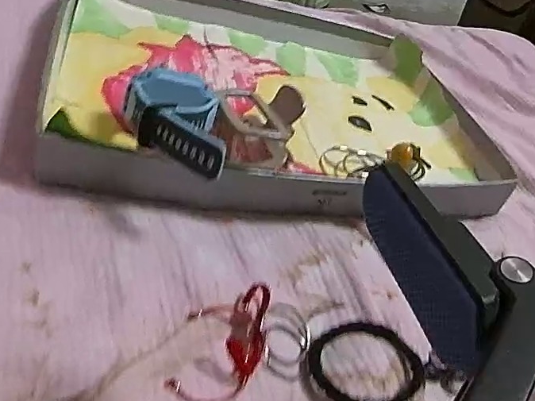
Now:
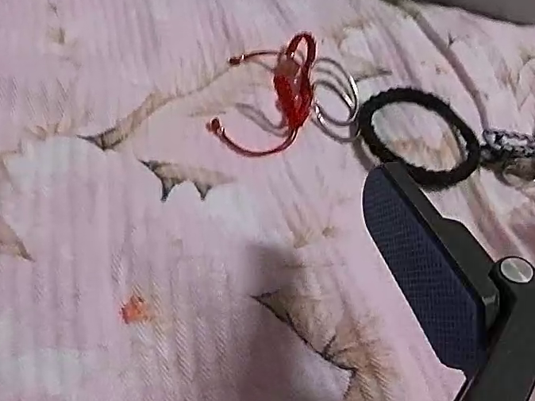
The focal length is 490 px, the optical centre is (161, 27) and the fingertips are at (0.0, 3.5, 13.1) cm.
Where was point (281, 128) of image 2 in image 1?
[233, 377]
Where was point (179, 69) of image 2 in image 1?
[142, 329]
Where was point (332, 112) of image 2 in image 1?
[283, 353]
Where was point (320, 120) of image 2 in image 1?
[270, 363]
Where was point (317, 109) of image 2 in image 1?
[268, 354]
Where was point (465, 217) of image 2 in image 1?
out of view
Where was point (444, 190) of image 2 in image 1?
out of view
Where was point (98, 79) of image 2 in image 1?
[67, 350]
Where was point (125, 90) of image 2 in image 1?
[92, 358]
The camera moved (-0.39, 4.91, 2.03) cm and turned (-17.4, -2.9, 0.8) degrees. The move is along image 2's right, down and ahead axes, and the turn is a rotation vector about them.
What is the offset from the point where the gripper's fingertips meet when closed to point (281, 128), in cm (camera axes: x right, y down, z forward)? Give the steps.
In image 1: (233, 377)
Lens distortion: too large to triangulate
Depth by eye ≈ 16.9 cm
Right of the camera ≈ 4.3 cm
Down from the camera ≈ 3.6 cm
From the fingertips = (right, down, depth) - fingertips = (4.3, 3.6, 16.9) - (0.0, 3.5, 13.1) = (4.3, 0.1, 3.8) cm
Is that point where the fingertips would close? no
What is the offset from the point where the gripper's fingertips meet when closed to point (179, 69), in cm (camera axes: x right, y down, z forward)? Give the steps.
In image 1: (142, 329)
Lens distortion: too large to triangulate
Depth by eye ≈ 17.5 cm
Right of the camera = (x - centre x) * depth / focal length = (179 - 161) * 17.5 / 490 = 0.6 cm
Down from the camera = (y - centre y) * depth / focal length = (69 - 27) * 17.5 / 490 = 1.5 cm
From the fingertips = (right, down, depth) - fingertips = (0.6, 1.5, 17.5) - (0.0, 3.5, 13.1) = (0.6, -2.0, 4.4) cm
Is that point where the fingertips would close? no
